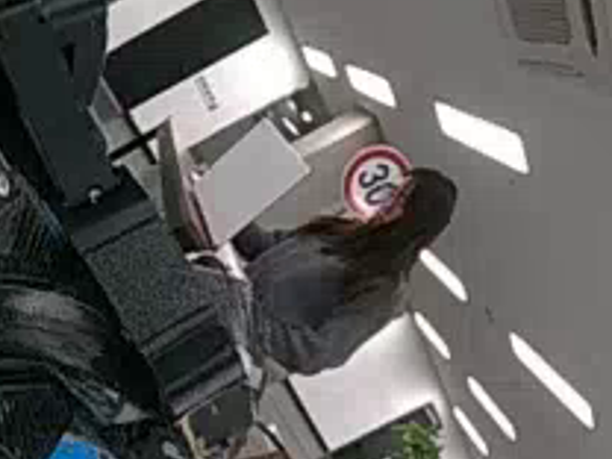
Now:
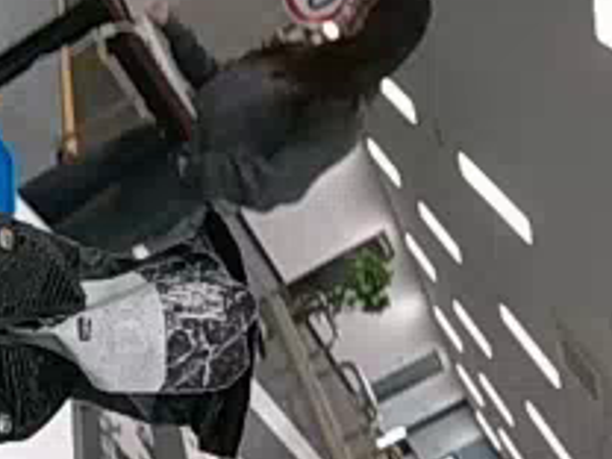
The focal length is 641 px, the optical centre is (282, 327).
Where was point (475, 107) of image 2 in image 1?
[526, 290]
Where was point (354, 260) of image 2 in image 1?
[401, 432]
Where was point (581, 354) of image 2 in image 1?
out of view
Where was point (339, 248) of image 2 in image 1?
[385, 418]
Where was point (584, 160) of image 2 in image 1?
out of view
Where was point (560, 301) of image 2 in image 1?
out of view
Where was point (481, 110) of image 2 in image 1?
[532, 293]
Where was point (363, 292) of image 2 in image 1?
out of view
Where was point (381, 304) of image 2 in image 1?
out of view
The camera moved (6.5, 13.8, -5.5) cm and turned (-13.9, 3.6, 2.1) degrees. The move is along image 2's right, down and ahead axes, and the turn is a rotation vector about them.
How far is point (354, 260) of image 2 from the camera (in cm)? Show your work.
In image 1: (401, 432)
Lens distortion: small
With the camera's turn undone = (401, 432) rotated by (13.9, -3.6, -2.1) degrees = (360, 272)
Disparity in y = 272 - 260 = 12 px
Pixels from centre = 272 - 327 = -55 px
Depth = (focal length · move down - pixels from centre · move ahead) / disparity = (641 · 13.8 - (-55) · (-5.5)) / 12 = (8845.8 - 302.5) / 12 = 8543.3 / 12 = 711.9 cm
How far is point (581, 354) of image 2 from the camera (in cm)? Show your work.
In image 1: out of view, so can't triangulate
Depth by eye ≈ 510.3 cm
